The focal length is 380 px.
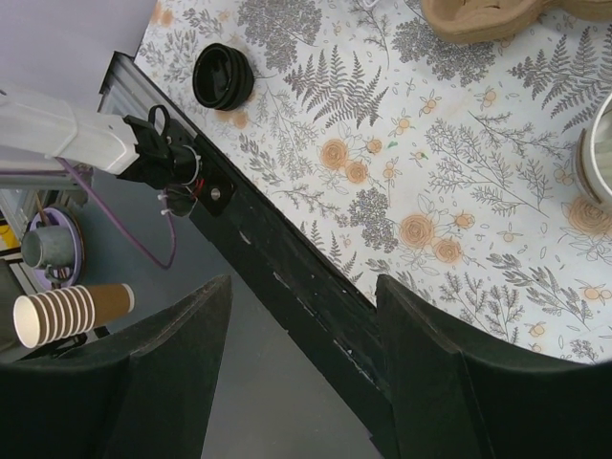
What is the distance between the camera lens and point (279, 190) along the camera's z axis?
550 mm

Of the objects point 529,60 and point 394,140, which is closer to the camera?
point 529,60

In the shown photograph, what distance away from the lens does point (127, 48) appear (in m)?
0.733

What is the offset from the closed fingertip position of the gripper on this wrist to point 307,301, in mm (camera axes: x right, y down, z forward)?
(3, 78, 390)

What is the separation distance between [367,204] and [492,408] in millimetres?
428

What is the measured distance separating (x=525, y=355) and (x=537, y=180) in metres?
0.368

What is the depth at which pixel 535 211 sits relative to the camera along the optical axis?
1.243ft

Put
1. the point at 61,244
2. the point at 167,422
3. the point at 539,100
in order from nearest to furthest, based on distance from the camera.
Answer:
the point at 167,422 < the point at 539,100 < the point at 61,244

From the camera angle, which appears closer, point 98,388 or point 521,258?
point 98,388

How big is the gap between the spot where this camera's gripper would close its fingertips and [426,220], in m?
0.324

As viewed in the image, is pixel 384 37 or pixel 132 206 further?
pixel 132 206

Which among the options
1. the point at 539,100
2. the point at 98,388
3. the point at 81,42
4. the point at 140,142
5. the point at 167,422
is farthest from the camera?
the point at 81,42

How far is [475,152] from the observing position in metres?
0.405

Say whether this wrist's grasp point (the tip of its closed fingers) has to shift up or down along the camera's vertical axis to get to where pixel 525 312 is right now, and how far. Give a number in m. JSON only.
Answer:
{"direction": "down", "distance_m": 0.063}

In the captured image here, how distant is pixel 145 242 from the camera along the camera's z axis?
73.3 centimetres

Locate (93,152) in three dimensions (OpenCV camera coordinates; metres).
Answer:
(-0.261, -0.099, 0.456)

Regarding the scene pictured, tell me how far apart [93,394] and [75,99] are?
0.866 meters

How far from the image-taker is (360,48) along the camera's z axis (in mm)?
467

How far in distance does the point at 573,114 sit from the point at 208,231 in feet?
1.700

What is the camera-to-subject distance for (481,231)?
0.408 meters

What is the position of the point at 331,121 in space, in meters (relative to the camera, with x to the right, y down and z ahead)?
(0.033, -0.148, 0.496)

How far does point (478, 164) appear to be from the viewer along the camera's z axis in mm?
405

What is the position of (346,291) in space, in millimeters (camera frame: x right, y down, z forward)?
(54, 77, 506)

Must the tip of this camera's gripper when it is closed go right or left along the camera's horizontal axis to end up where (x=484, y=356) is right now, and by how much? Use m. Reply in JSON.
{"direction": "right", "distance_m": 0.035}

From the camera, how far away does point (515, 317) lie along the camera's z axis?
1.297ft

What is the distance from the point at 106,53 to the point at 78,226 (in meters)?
0.380

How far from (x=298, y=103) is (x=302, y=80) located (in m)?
0.031
